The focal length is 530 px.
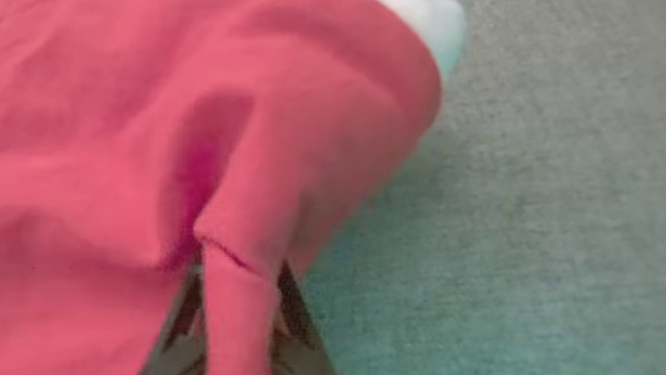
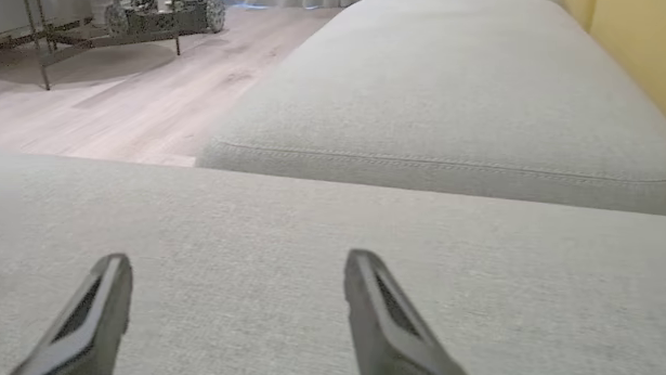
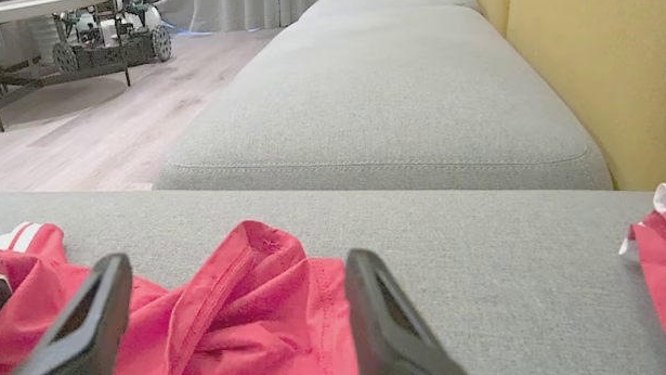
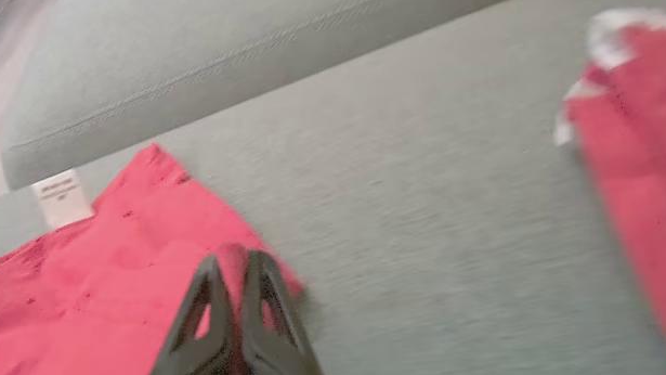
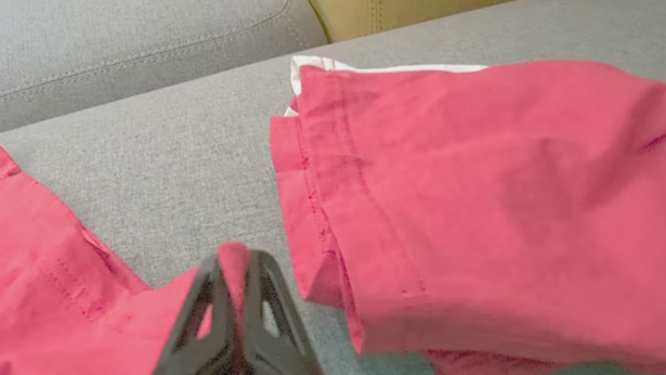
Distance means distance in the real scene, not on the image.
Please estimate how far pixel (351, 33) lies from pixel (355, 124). 13.1 inches
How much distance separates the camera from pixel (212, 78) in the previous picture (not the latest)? 18.6 inches
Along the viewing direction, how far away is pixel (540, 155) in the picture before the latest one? 8.7 inches
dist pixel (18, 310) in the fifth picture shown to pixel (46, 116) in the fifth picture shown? 13.9 inches
